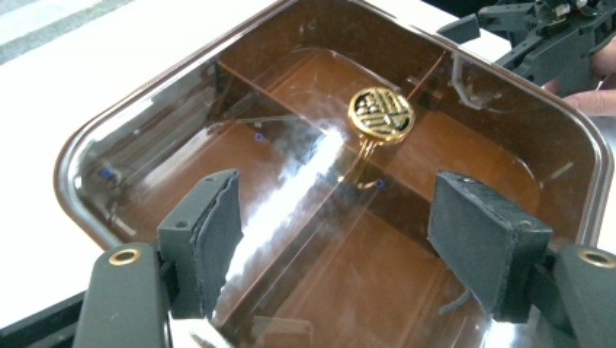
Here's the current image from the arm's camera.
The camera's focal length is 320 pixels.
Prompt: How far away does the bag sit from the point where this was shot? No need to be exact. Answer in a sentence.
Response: I can't spot any bag.

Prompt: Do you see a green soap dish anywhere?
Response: No.

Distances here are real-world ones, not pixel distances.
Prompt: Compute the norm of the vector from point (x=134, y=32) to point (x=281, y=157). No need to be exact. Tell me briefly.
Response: About 0.22 m, straight-line.

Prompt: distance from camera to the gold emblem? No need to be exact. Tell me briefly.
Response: 0.16 m, roughly.

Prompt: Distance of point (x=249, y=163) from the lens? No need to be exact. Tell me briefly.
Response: 0.24 m, roughly.

